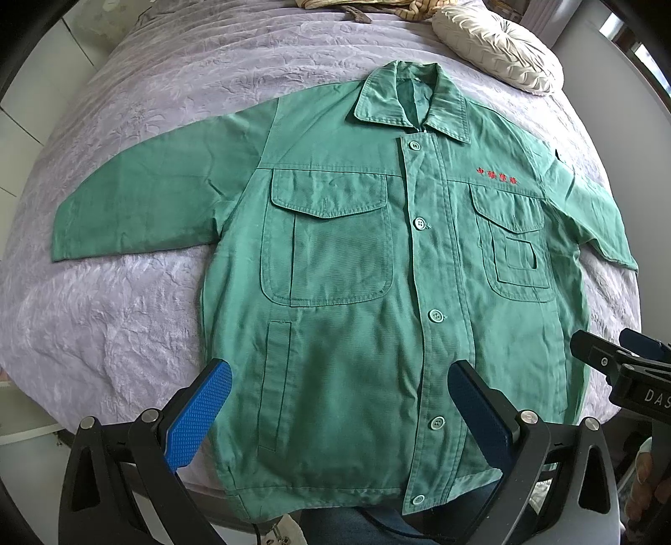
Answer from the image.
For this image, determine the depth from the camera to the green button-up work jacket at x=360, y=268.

Around 10.4 in.

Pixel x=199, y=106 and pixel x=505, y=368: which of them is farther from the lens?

It's pixel x=199, y=106.

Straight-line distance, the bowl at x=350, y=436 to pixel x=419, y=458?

I'd need a view that shows the bowl, and this one doesn't.

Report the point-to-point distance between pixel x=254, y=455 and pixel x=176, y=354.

approx 5.5 in

